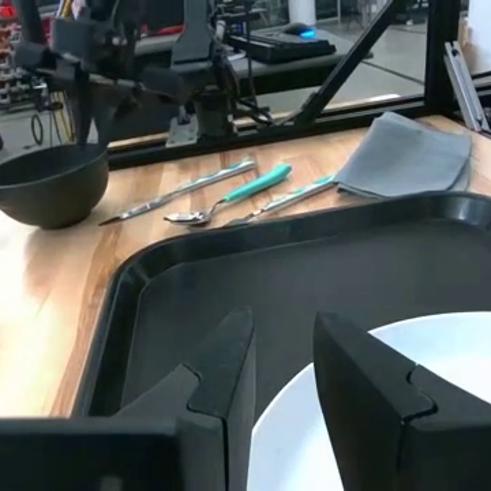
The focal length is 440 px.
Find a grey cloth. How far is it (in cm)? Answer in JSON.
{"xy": [411, 158], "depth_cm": 50.8}
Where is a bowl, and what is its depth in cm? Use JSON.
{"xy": [44, 186], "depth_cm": 50.0}
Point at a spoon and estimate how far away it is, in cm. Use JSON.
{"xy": [195, 218], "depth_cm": 50.9}
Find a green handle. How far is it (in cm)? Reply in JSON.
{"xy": [277, 175], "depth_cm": 57.0}
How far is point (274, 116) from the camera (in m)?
0.770
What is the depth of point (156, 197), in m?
0.602
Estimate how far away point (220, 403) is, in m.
0.063
